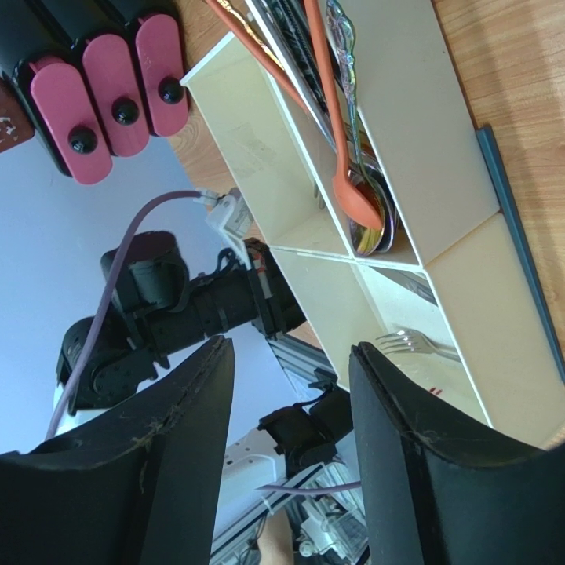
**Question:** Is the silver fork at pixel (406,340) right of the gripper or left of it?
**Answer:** Right

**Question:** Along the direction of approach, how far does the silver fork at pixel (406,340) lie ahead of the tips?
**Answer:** 19.6 centimetres

